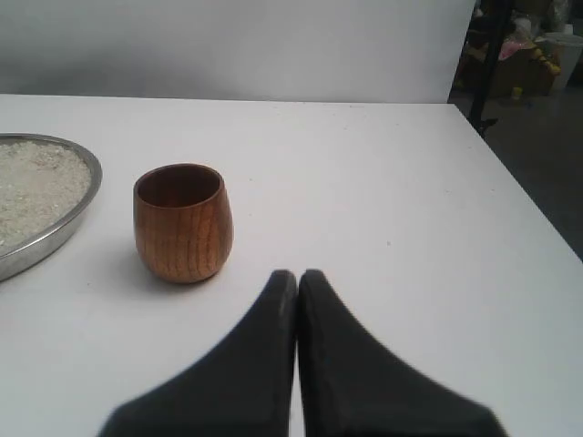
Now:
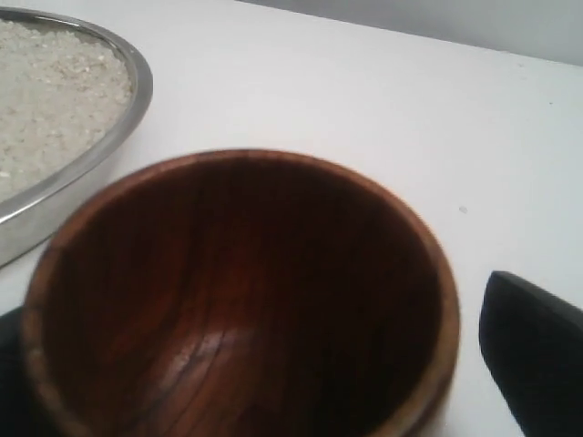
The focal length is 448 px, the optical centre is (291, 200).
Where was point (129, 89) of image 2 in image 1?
[84, 162]
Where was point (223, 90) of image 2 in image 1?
[118, 153]
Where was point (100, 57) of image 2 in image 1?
[57, 151]
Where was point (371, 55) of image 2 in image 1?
[193, 116]
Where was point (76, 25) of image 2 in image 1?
[31, 137]
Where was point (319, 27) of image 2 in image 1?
[158, 105]
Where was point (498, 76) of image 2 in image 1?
[262, 115]
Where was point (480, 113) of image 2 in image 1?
[254, 137]
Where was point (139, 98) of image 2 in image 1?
[92, 165]
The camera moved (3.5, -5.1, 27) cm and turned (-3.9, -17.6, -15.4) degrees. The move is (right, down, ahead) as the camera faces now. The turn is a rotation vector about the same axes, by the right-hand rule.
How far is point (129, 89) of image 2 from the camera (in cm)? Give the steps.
Same point in image 1: (84, 162)
Lens distortion: small
Corrected for the turn = (84, 162) rotated by (3.9, 17.6, 15.4) degrees = (251, 103)
Disparity in x = 251 − 129 = 122 px
Pixels from centre = 251 − 291 = -40 px
Depth = (focal length × move right − pixels from centre × move ahead) ÷ disparity = (448 × 3.5 − (-40) × 27) ÷ 122 = (1568 − (-1080)) ÷ 122 = 2648 ÷ 122 = 21.7 cm
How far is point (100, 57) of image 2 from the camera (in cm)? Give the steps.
Same point in image 1: (57, 151)
Lens distortion: small
Corrected for the turn = (57, 151) rotated by (3.9, 17.6, 15.4) degrees = (232, 88)
Disparity in x = 232 − 100 = 132 px
Pixels from centre = 232 − 291 = -59 px
Depth = (focal length × move right − pixels from centre × move ahead) ÷ disparity = (448 × 3.5 − (-59) × 27) ÷ 132 = (1568 − (-1593)) ÷ 132 = 3161 ÷ 132 = 23.9 cm
